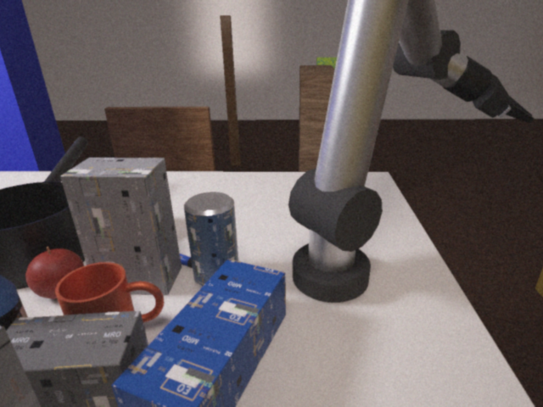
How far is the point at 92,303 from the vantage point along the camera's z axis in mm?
379

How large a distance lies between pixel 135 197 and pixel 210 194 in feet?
0.33

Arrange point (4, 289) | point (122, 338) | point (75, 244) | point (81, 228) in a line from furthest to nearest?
point (75, 244), point (81, 228), point (4, 289), point (122, 338)

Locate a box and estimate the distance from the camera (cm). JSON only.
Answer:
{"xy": [77, 355], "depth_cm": 32.0}

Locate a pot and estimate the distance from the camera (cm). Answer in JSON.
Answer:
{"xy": [18, 211], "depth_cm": 62.9}

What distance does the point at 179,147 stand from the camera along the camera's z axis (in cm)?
212.1

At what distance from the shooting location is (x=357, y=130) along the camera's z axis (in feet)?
1.34

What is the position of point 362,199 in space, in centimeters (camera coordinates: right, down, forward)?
(10.7, -0.5, 42.9)

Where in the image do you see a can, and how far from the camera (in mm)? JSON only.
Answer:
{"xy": [210, 233], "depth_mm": 468}

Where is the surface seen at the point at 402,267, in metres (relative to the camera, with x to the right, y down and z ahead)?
(0.196, 0.095, 0.544)

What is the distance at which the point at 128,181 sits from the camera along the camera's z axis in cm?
42.9

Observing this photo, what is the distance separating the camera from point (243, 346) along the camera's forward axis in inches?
13.64

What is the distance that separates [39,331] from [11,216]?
367mm

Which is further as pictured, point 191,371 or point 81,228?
point 81,228

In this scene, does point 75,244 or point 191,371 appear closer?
point 191,371

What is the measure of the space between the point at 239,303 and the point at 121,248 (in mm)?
186

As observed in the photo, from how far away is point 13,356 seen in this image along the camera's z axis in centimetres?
23.1

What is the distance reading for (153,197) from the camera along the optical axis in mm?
450

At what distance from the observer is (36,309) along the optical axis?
1.590ft

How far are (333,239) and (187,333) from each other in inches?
7.52
